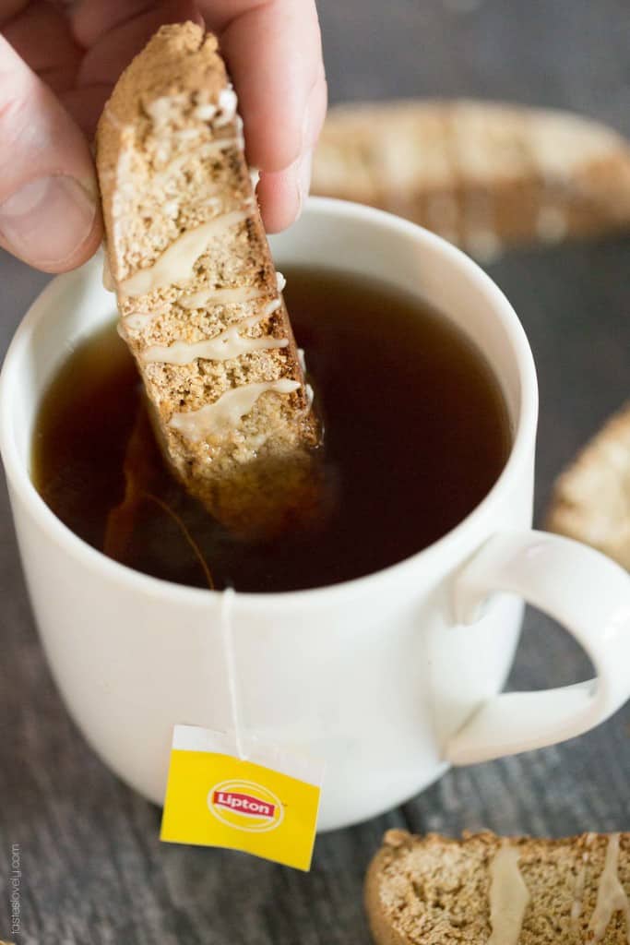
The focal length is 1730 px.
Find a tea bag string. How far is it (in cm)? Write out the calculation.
Position in the image: (231, 669)
Endpoints: (225, 590), (242, 759)
Size in the image = sqrt((242 - 225)**2 + (759 - 590)**2) = 170 px
Physical size ~ 2.9 cm
Distance from the camera = focal length * physical size / size in the image = 1730 * 2.9 / 170 = 29.5 cm
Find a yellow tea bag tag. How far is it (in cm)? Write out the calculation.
Position in the image: (241, 796)
Endpoints: (169, 771), (316, 823)
Size in the image = sqrt((316 - 169)**2 + (823 - 771)**2) = 156 px
Physical size ~ 2.9 cm
Distance from the camera = focal length * physical size / size in the image = 1730 * 2.9 / 156 = 32.2 cm
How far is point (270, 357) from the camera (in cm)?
32.2
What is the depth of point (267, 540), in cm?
33.3
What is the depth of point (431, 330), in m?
0.361
